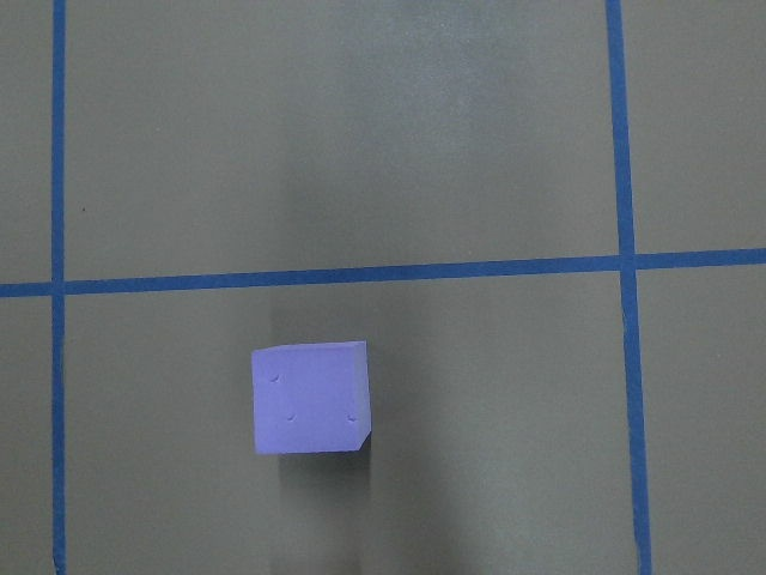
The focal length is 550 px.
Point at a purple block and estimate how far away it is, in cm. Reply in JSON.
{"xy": [309, 386], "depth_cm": 32.3}
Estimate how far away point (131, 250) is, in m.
0.401
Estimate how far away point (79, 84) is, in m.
0.411
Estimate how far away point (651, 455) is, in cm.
35.8
